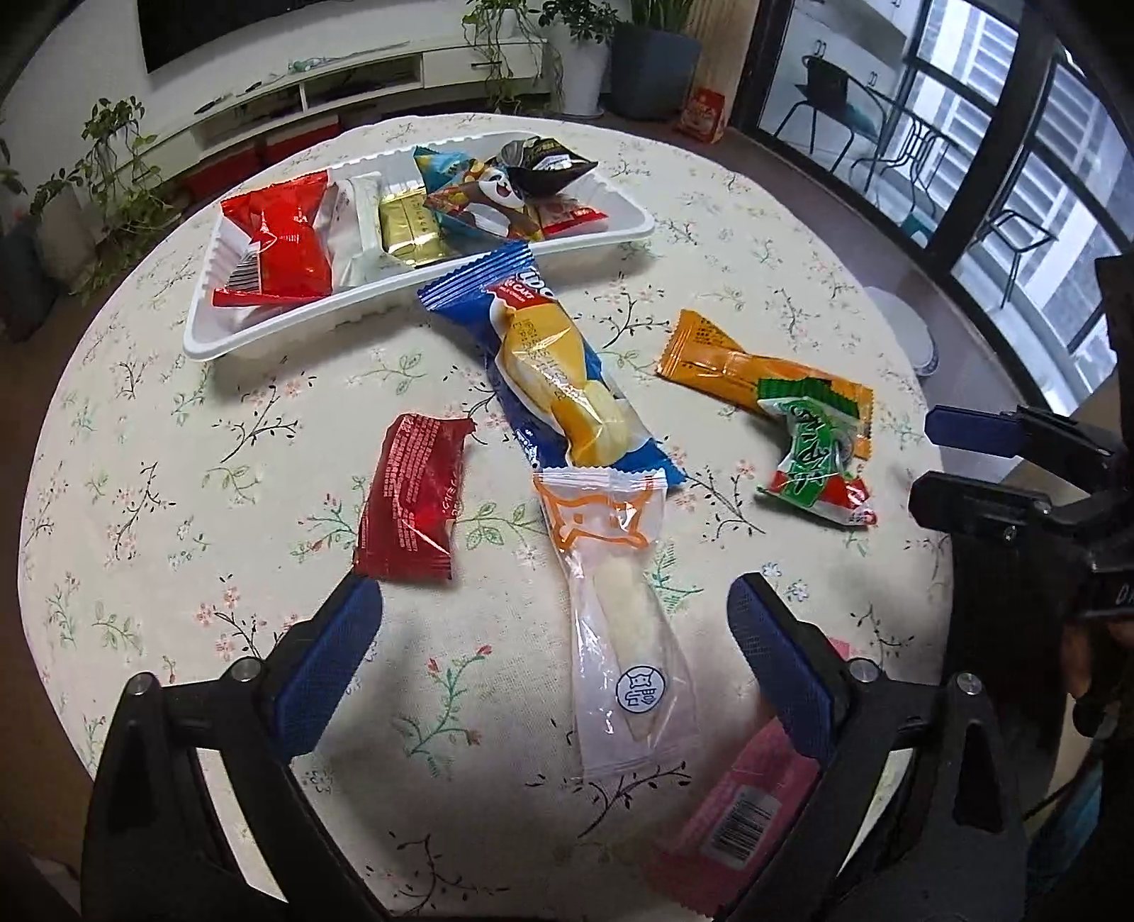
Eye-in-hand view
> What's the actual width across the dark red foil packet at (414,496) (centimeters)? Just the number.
3.4
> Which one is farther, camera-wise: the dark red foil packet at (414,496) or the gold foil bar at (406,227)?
gold foil bar
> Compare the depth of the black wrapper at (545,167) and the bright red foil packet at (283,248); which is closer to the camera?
bright red foil packet
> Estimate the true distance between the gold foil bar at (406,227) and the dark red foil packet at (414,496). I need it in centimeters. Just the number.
17.6
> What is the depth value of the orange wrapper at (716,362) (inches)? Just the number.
8.1
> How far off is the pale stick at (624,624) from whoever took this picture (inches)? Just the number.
5.7
